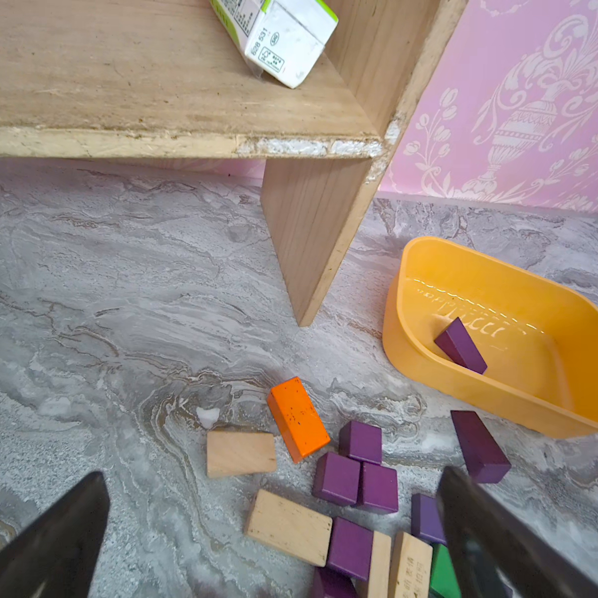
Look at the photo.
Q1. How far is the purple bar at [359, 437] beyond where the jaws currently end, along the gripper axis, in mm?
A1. I'd say 145mm.

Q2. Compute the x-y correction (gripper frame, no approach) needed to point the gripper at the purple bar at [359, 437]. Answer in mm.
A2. The alignment correction needed for the purple bar at [359, 437] in the end effector's frame is 74mm to the right and 148mm down.

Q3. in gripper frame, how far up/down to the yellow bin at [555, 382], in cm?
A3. The up/down move of the end effector in its own frame that lines it up with the yellow bin at [555, 382] is 17.6cm down.

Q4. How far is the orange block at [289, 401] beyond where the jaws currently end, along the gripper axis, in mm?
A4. I'd say 163mm.

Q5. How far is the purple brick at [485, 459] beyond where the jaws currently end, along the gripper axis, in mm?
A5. I'd say 149mm.

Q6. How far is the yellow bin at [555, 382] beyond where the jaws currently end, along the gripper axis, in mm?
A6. I'd say 243mm.

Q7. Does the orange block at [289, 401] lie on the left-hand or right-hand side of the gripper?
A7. Right, no doubt.

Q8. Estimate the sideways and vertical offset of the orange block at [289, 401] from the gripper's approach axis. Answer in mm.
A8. The gripper should go 14mm to the right and 127mm down.

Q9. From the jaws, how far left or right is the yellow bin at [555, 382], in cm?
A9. Close to 32.9cm to the right.

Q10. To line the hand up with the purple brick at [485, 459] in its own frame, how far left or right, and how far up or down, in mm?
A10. The alignment correction needed for the purple brick at [485, 459] in the gripper's own frame is 195mm to the right and 179mm down.

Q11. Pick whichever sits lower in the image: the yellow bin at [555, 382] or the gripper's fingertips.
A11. In the image, the gripper's fingertips appear lower than the yellow bin at [555, 382].

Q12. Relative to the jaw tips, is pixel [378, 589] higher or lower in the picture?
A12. In the picture, pixel [378, 589] appears lower than the jaw tips.

